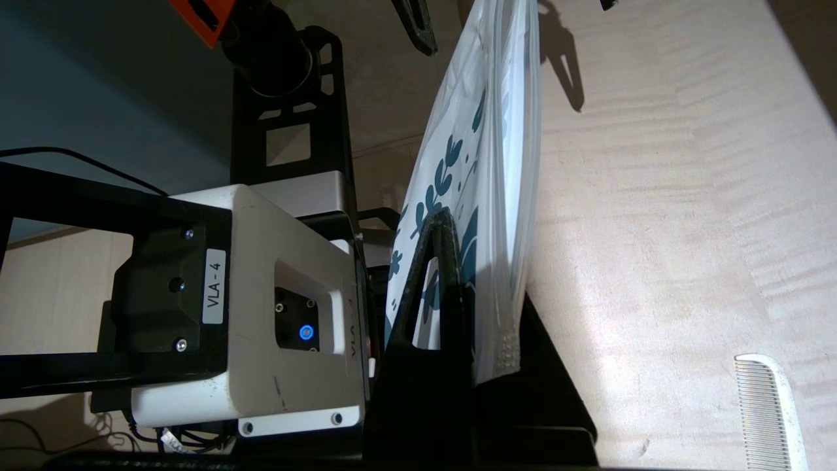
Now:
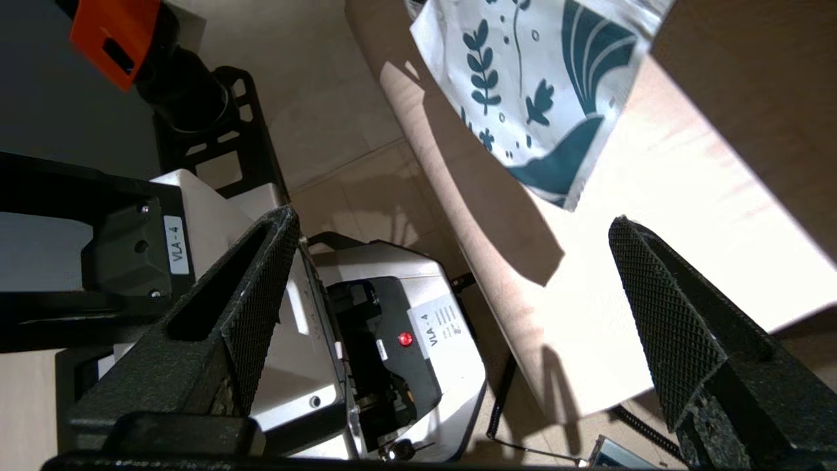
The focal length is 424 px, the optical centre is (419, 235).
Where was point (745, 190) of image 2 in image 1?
out of view
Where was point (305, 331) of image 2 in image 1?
[340, 348]
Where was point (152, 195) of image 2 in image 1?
[198, 221]
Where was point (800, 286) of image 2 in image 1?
out of view
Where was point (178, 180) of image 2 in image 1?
[231, 201]
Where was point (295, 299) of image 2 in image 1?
[338, 311]
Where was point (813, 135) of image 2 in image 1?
out of view
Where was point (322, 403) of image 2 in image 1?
[344, 421]
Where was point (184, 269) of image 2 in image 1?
[218, 318]
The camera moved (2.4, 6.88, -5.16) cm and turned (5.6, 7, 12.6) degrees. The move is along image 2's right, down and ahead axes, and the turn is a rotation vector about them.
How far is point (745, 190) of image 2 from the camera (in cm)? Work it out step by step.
In image 1: out of view, so can't triangulate
Depth ≈ 30.9 cm
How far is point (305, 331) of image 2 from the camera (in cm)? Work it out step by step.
In image 1: (340, 348)
Lens distortion: small
Corrected for the turn = (340, 348) rotated by (-5.6, -7, -12.6) degrees = (315, 419)
Parallax in y = 419 − 331 = 88 px
Pixels from centre = 419 − 235 = 184 px
Depth = (focal length × move down − pixels from centre × move ahead) / parallax = (424 × 6.88 − 184 × (-5.16)) / 88 = (2917.12 − (-949.44)) / 88 = 3866.56 / 88 = 43.9 cm
